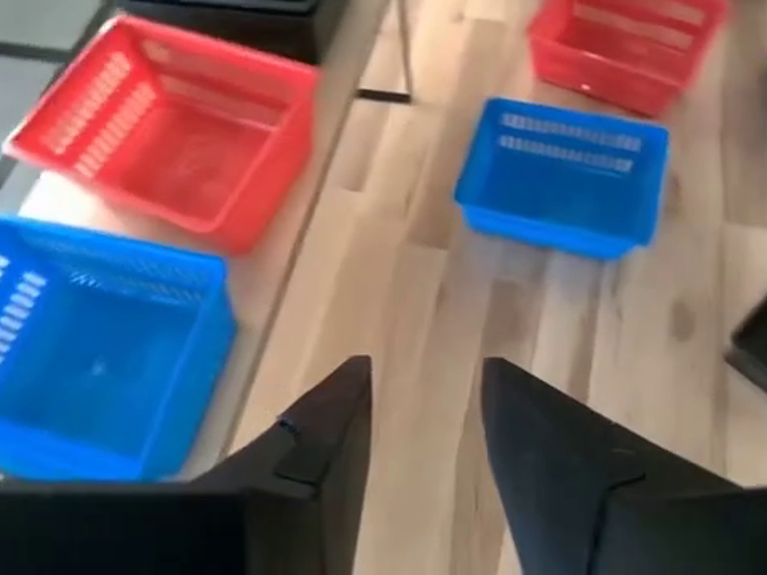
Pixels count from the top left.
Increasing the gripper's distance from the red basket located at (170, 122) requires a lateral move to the right.
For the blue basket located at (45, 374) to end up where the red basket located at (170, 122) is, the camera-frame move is 0.04 m right, 0.17 m up and 0.07 m forward.
